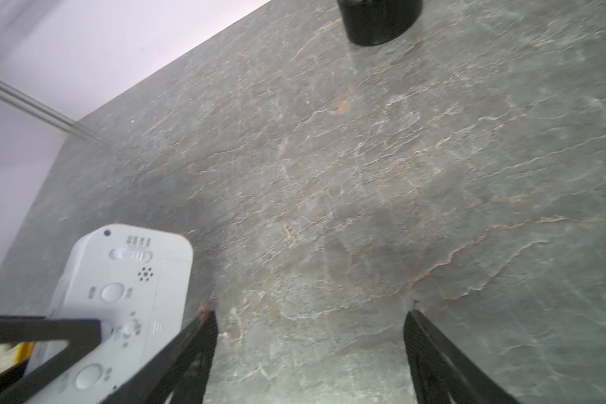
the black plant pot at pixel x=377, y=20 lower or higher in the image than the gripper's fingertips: higher
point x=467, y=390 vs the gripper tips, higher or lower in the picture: lower
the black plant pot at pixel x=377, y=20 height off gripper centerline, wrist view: 13.7 cm up
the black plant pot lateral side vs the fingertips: right
